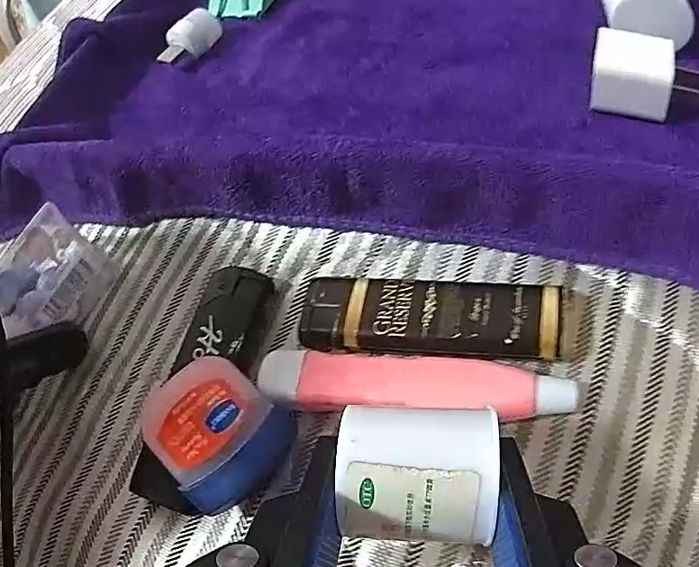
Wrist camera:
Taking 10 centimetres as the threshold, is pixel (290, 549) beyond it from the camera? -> no
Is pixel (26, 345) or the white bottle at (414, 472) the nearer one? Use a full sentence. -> Of pixel (26, 345) and the white bottle at (414, 472), nearest the camera position is the white bottle at (414, 472).
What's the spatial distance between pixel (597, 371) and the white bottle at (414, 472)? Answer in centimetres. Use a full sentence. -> Between pixel (597, 371) and the white bottle at (414, 472), the distance is 7.3 centimetres.
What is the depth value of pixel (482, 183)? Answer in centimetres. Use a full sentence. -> The range from the camera to pixel (482, 183) is 14.6 centimetres.
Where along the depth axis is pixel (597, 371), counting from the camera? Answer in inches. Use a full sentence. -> Pixel (597, 371) appears at a camera distance of 5.5 inches.
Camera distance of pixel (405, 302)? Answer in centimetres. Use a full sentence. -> Seen from the camera, pixel (405, 302) lies at a depth of 15.7 centimetres.
